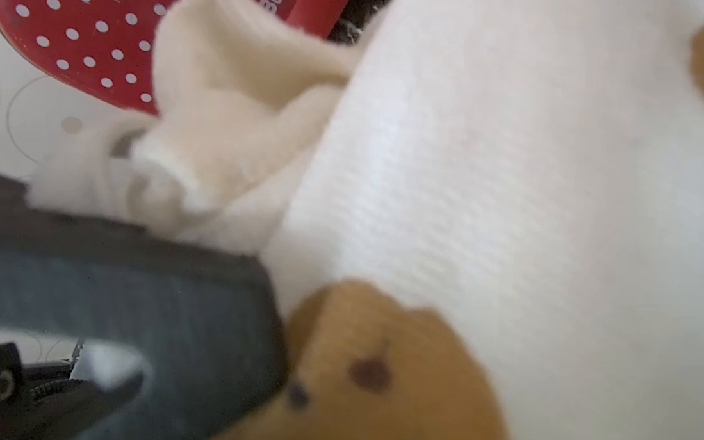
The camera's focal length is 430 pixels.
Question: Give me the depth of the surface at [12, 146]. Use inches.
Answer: Looks like 15.8 in.

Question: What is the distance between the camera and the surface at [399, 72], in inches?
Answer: Roughly 2.1 in from the viewpoint.

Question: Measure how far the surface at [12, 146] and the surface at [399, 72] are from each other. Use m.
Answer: Estimated: 0.482 m.

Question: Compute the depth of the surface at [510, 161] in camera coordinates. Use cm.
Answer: 5.1 cm or so.

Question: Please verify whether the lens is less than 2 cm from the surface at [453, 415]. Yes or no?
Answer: no

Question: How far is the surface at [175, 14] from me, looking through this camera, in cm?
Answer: The camera is 6.8 cm from the surface at [175, 14].

